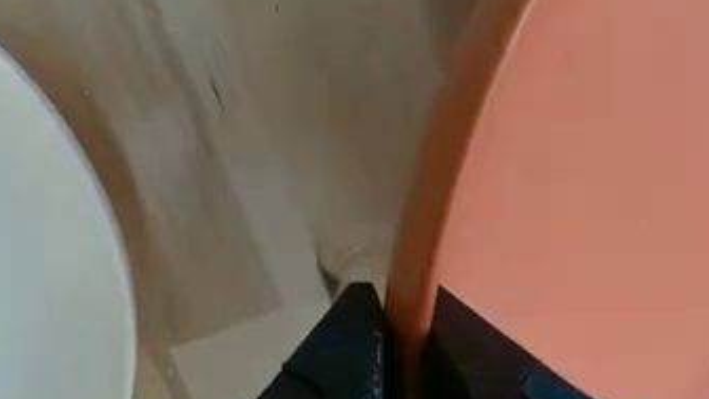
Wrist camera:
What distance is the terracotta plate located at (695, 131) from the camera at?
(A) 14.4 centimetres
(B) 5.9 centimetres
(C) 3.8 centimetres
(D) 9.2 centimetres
(A) 14.4 centimetres
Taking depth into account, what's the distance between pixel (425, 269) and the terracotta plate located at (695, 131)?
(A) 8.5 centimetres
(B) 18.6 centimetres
(A) 8.5 centimetres
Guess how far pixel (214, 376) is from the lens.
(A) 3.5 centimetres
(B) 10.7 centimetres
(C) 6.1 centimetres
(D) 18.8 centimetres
(D) 18.8 centimetres
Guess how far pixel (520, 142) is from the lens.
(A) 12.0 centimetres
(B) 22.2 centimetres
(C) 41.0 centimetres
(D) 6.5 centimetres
(A) 12.0 centimetres
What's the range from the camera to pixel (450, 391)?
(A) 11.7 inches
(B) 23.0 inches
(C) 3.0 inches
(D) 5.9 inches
(C) 3.0 inches
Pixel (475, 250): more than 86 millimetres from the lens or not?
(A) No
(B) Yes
(B) Yes
